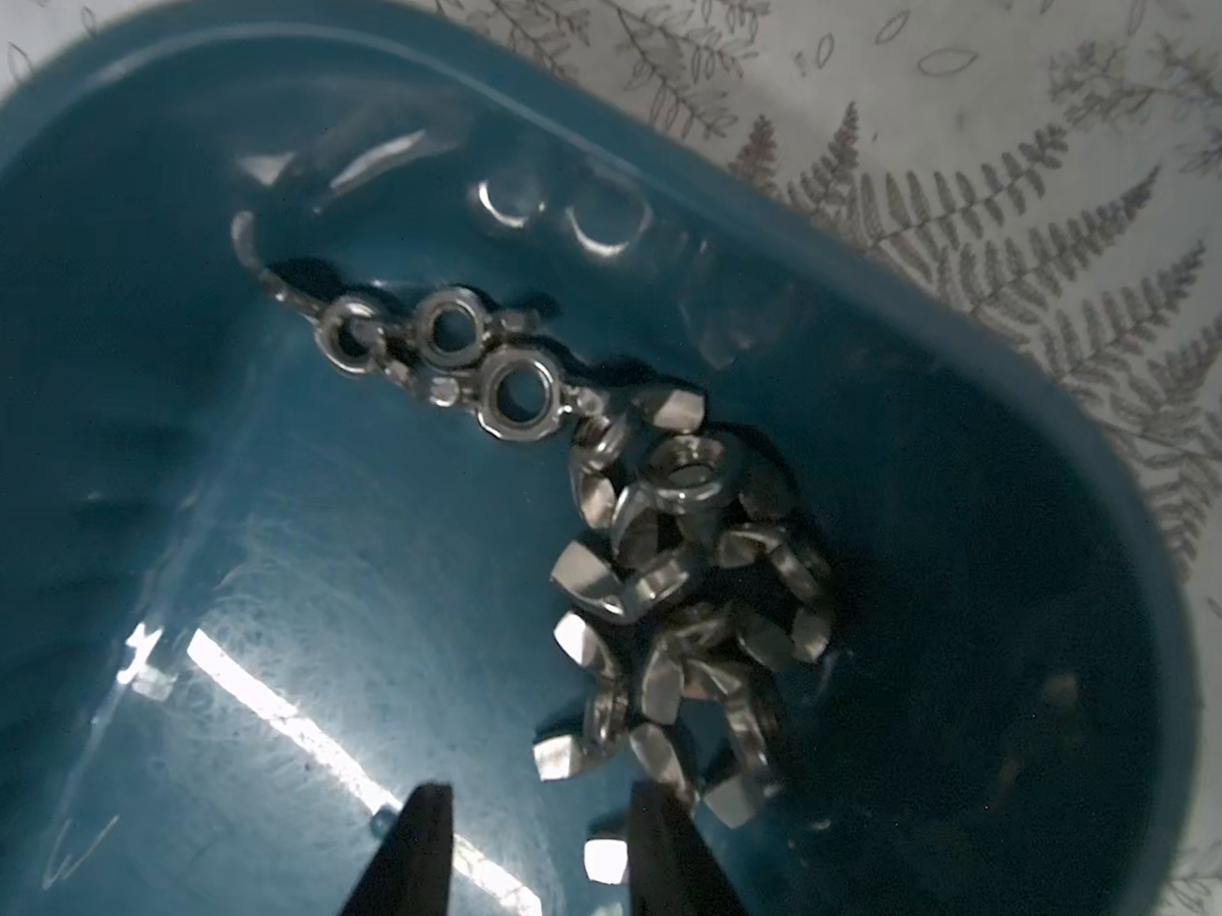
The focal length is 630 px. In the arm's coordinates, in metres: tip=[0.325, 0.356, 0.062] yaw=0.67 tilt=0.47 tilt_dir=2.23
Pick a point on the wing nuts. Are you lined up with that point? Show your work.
Wing nuts: at (680, 567)
Where the gripper would land: (540, 710)
Offset right in the picture ≈ 0.026 m
Offset up in the picture ≈ 0.032 m
Picture right, in the arm's axes = (cos(yaw), sin(yaw)) = (cos(0.67), sin(0.67)) = (0.784, 0.621)
Picture up, in the arm's axes = (-sin(yaw), cos(yaw)) = (-0.621, 0.784)
Move = offset right × picture right + offset up × picture up = 0.026 × (0.784, 0.621) + 0.032 × (-0.621, 0.784) = (0.001, 0.041) m
Target = tip + move = (0.325, 0.356) + (0.001, 0.041) = (0.326, 0.397) m
Distance to move = √(0.001² + 0.041²) = 0.041 m
Lined up (within 0.02 m)? 0.041 ≥ 0.02, so no
